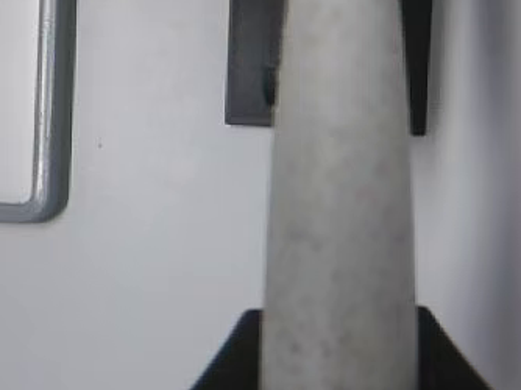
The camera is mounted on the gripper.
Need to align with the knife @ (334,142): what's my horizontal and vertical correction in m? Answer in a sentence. To face the knife @ (334,142) head-on, the hand should translate 0.001 m left and 0.044 m up.
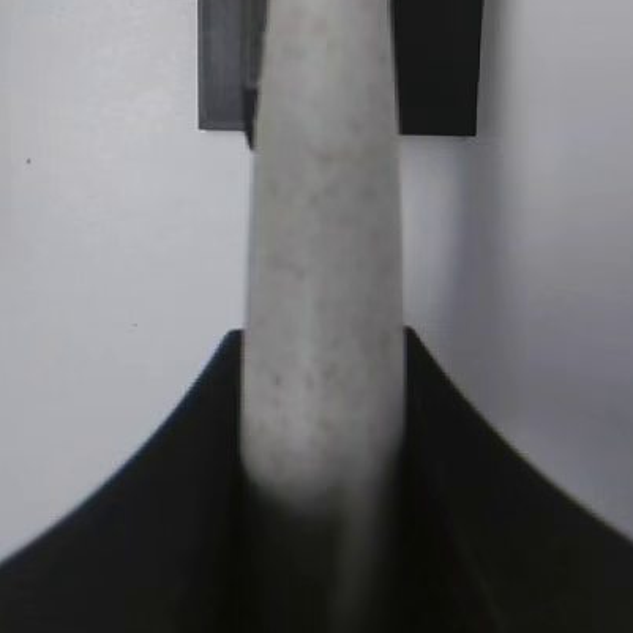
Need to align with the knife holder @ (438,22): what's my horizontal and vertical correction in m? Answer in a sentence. To face the knife holder @ (438,22) head-on, the hand should translate 0.034 m right and 0.037 m up.
